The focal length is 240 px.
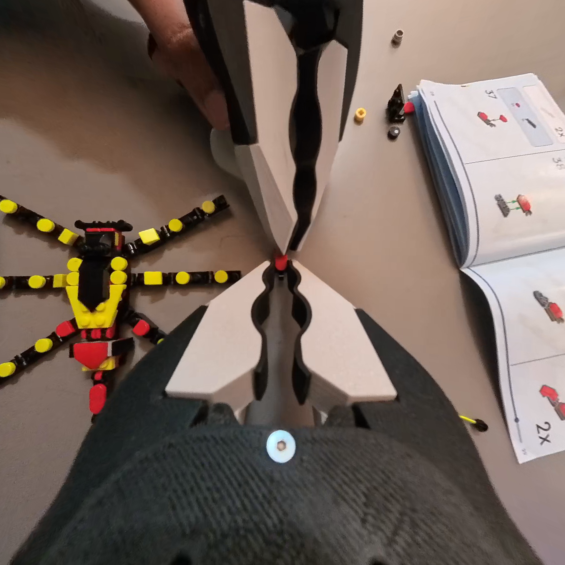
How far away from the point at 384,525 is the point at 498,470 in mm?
181

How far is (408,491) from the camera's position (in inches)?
1.73

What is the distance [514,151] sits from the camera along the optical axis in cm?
15.8

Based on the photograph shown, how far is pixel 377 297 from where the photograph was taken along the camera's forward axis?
16.1 centimetres

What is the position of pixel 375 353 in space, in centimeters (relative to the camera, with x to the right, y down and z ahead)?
(3.0, 2.3, 7.5)

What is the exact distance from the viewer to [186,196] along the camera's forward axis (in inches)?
6.42

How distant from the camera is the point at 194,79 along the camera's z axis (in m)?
0.11

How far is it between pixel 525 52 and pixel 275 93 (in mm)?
238

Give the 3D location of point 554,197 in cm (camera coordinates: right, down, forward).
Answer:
(17.7, -5.5, 15.4)

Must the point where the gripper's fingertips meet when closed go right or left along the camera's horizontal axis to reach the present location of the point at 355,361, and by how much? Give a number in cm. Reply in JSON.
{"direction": "right", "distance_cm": 2.2}

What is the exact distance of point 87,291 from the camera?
0.13 metres

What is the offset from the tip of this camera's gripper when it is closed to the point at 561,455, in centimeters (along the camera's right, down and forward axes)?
(18.0, 12.6, 0.0)

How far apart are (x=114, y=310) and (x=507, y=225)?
0.24 metres

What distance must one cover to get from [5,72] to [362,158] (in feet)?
0.85

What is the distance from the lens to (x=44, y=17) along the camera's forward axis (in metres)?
0.17

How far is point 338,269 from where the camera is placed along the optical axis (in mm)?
162

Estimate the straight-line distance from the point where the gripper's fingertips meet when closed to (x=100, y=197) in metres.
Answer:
0.13

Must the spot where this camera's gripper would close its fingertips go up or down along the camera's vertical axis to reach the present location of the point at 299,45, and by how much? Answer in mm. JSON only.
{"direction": "up", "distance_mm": 99}

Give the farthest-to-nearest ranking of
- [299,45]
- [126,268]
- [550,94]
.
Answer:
[550,94] → [126,268] → [299,45]

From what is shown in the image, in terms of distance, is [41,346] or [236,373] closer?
[236,373]

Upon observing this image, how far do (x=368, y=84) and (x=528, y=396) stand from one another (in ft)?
0.80

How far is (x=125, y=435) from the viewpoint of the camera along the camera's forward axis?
5.5 cm

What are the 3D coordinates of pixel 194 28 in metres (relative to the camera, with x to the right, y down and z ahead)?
(-0.030, -0.085, 0.079)

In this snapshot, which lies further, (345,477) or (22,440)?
(22,440)

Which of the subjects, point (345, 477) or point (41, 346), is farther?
point (41, 346)

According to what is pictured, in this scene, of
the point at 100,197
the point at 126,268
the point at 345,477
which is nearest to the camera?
the point at 345,477

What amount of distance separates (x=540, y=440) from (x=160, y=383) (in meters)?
0.23
